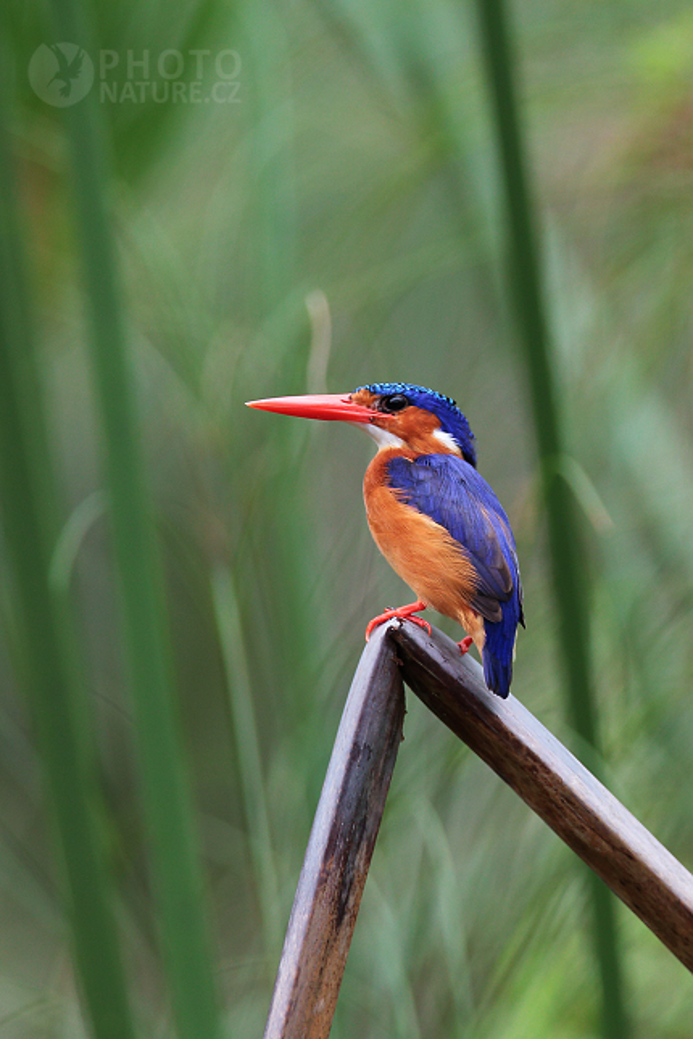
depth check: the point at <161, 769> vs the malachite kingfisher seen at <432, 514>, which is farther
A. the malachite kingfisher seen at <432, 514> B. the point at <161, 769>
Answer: A
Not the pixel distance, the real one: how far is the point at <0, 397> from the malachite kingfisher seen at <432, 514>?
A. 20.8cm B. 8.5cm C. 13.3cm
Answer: C
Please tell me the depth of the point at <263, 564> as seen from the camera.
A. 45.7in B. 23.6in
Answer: B
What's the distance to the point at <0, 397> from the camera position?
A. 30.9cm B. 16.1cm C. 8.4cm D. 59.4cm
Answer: A
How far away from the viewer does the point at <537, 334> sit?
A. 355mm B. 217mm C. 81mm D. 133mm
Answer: A
